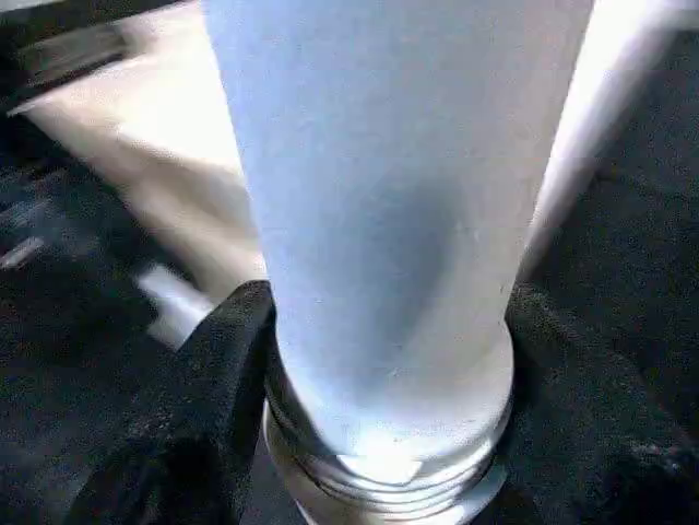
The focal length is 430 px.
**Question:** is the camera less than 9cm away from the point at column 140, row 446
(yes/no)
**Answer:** yes

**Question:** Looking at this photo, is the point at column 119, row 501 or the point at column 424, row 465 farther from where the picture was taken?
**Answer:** the point at column 424, row 465

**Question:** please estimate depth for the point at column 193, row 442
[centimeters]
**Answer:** about 6.1cm

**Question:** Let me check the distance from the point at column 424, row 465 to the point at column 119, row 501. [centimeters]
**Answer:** about 4.9cm

